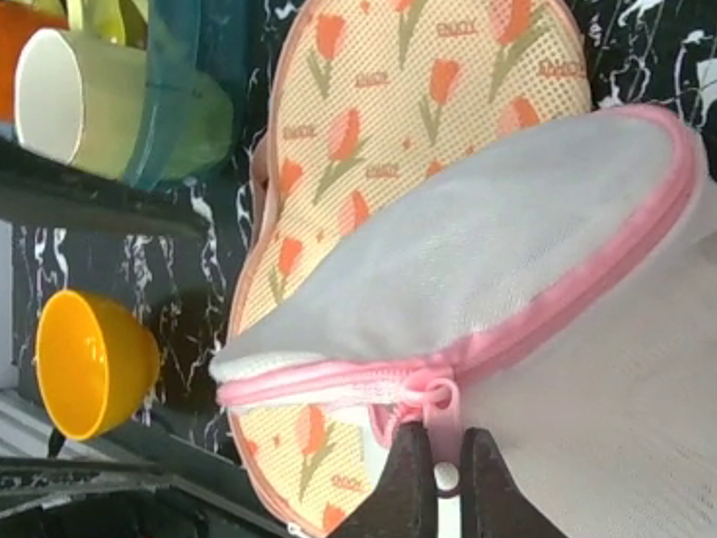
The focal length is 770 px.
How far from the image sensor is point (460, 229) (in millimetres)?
167

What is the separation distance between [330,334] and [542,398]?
0.152ft

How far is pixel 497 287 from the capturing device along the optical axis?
0.493 ft

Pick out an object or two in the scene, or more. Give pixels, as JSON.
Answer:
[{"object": "laundry bag", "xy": [606, 367]}]

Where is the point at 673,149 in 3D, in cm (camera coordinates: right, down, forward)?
(6.9, -2.7, 16.4)

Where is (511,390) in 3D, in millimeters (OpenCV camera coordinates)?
(30, 24, 147)

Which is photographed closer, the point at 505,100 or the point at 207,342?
the point at 505,100

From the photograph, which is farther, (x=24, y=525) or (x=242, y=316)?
(x=24, y=525)

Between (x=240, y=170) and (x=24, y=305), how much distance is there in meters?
0.366

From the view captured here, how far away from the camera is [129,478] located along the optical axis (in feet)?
0.642

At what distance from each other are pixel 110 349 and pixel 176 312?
2.28 inches

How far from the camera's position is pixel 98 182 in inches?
7.75

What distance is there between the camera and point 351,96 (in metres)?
0.414

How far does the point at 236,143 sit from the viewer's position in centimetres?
53.2

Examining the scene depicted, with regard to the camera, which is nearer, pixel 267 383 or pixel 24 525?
pixel 267 383

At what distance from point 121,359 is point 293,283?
7.30 inches

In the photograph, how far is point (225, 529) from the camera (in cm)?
55.3

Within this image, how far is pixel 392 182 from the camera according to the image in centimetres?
39.5
